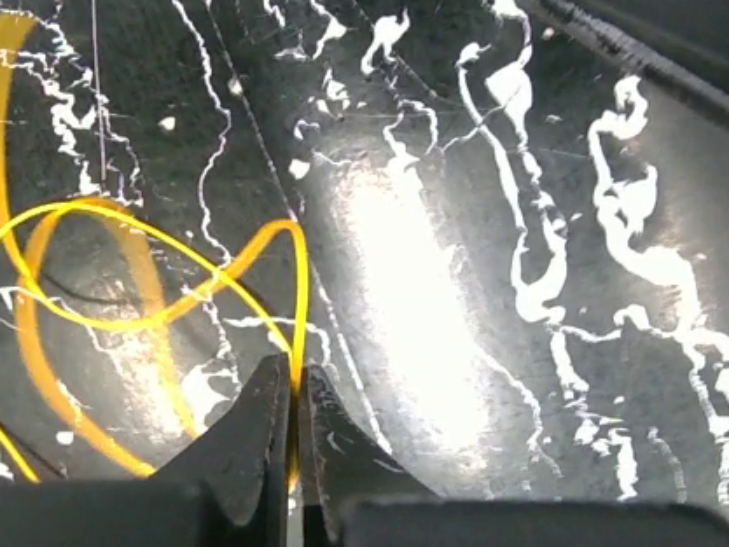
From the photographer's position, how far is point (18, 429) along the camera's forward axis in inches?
9.79

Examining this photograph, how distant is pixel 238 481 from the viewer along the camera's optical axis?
3.17 inches

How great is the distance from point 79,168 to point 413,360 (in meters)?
0.14

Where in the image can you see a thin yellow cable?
(301,294)

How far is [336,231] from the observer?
24.8 cm

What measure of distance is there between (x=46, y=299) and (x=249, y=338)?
0.08 m

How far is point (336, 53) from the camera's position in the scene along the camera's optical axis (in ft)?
0.78

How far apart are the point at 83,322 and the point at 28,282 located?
24 millimetres

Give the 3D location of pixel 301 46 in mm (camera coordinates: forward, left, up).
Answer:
(237, 22, 79)

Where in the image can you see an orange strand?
(9, 49)

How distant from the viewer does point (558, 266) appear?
0.26 metres

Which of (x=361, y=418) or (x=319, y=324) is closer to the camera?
(x=361, y=418)

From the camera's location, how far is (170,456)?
256mm

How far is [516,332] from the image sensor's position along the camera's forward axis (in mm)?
262

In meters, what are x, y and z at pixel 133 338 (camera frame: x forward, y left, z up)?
(0.247, 0.086, -0.024)

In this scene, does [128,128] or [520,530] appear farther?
[128,128]

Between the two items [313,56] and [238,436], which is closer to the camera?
[238,436]

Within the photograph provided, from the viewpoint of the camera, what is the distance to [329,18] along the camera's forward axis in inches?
9.29

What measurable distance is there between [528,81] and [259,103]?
0.312 ft
